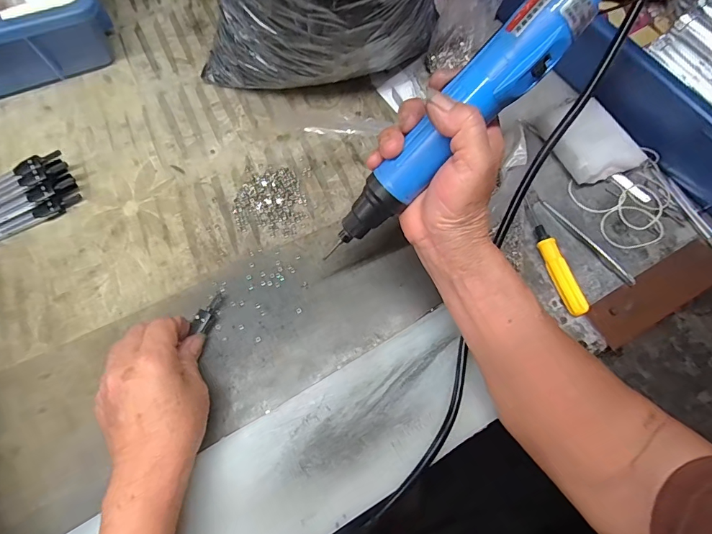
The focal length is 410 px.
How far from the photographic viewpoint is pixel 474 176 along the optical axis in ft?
0.780

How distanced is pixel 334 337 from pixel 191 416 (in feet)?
0.398

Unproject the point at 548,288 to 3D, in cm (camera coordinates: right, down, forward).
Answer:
(16.6, 1.9, 35.2)

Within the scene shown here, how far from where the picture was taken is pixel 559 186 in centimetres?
38.9

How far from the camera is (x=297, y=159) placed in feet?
1.319

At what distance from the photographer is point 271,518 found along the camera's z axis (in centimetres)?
28.1

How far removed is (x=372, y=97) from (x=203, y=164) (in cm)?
18.5

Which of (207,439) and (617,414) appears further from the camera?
(207,439)

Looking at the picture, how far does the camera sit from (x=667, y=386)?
896mm

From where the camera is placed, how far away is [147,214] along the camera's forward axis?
38.1cm

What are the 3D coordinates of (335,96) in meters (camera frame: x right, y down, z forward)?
(-0.022, -0.179, 0.430)

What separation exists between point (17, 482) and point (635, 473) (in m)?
0.422

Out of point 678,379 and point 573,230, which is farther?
point 678,379

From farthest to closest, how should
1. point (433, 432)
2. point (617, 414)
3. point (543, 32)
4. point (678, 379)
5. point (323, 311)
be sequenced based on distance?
1. point (678, 379)
2. point (323, 311)
3. point (433, 432)
4. point (617, 414)
5. point (543, 32)

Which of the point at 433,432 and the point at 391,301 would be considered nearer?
the point at 433,432

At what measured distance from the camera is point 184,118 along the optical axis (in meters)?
0.419

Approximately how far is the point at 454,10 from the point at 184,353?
38.8 cm

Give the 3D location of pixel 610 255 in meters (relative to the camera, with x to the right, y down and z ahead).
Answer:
(0.226, -0.010, 0.364)

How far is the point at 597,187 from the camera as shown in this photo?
1.262ft

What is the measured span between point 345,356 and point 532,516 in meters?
0.227

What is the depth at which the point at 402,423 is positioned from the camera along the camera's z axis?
12.02 inches

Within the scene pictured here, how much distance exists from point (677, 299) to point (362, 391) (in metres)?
0.276

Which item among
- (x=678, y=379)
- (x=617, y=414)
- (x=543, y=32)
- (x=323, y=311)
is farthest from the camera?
(x=678, y=379)
